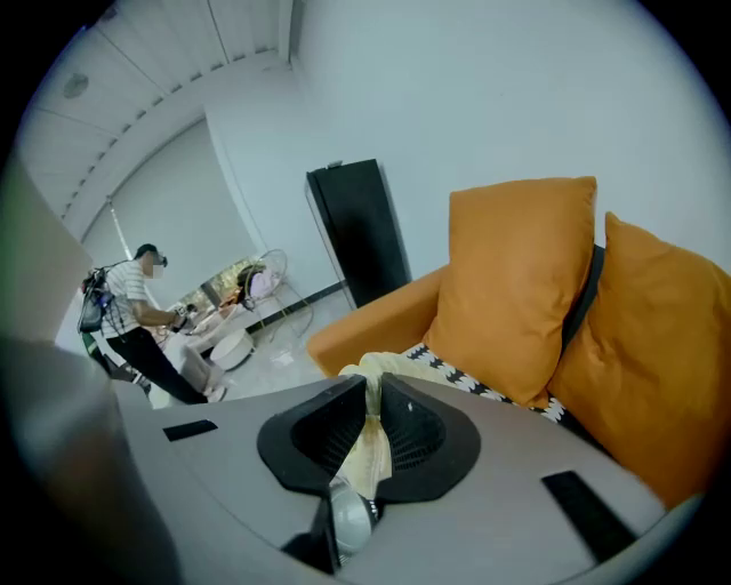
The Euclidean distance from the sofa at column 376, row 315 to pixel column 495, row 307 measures 287 mm.
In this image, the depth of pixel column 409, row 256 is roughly 1075 mm.
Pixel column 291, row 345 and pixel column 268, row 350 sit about 258 mm from each other.
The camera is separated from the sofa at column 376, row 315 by 465 mm.
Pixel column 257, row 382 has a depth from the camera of 1061 mm.
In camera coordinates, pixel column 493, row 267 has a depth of 306 mm.
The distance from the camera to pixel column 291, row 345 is 1345 mm.
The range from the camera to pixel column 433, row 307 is 499 mm.
